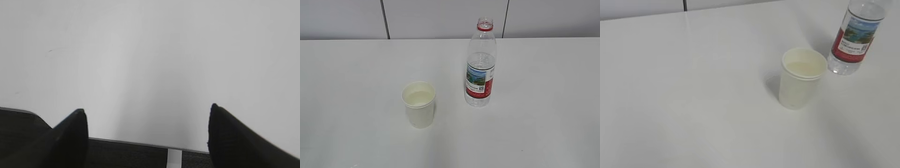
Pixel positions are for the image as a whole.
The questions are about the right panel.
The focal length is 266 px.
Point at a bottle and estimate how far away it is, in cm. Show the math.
Location: (856, 33)
Endpoints: (839, 29), (872, 41)
Size in the image = sqrt((872 - 839)^2 + (41 - 29)^2) = 35 px
Actual size: about 5.9 cm
Depth = focal length * actual size / size in the image = 266 * 5.9 / 35 = 44.8 cm
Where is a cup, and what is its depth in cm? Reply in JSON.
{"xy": [801, 76], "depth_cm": 39.9}
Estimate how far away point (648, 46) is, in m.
0.572
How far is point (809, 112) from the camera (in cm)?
46.1
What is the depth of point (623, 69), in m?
0.520
